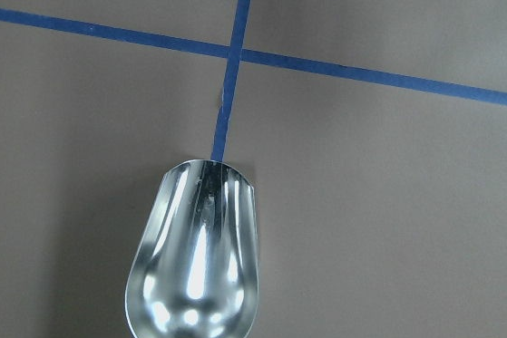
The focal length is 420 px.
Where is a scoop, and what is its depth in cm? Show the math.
Pixel: (192, 282)
Edges: (136, 253), (257, 253)
Size in the image = 257 − 136 = 121 px
Actual size ≈ 9.4 cm
Distance from the camera = focal length × actual size ÷ size in the image = 420 × 9.4 ÷ 121 = 32.6 cm
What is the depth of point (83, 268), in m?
0.343
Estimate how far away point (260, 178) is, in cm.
34.2
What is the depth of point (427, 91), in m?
0.341
